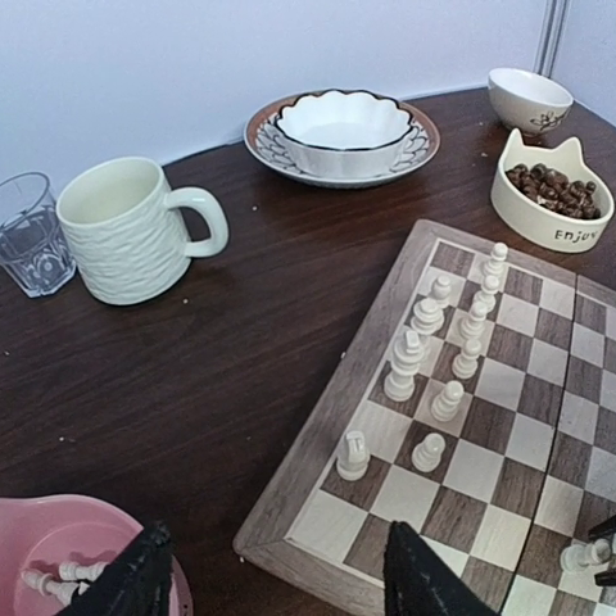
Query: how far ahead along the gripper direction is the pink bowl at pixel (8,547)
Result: Looks like 0.062 metres.
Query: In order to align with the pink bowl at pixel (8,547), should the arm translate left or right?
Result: Left, that's it.
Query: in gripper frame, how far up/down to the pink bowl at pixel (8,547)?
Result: Shift 0.119 metres down.
